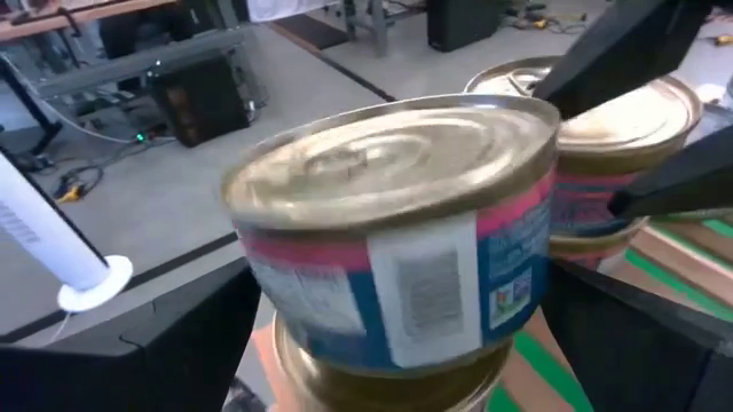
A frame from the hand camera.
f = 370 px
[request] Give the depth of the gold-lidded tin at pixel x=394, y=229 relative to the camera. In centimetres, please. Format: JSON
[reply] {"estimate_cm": 6.8}
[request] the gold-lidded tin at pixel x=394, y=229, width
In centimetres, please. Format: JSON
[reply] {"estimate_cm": 6.8}
